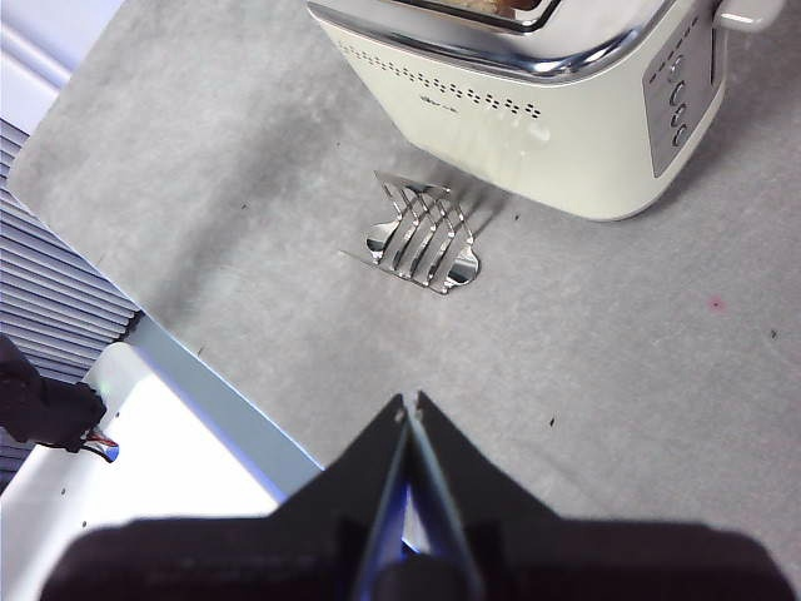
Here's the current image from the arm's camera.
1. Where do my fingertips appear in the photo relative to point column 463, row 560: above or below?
Above
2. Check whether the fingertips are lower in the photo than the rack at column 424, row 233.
Yes
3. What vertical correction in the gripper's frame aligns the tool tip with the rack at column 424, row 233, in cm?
5.2 cm down
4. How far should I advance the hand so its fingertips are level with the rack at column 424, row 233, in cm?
About 37.3 cm
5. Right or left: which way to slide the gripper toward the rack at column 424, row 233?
Right
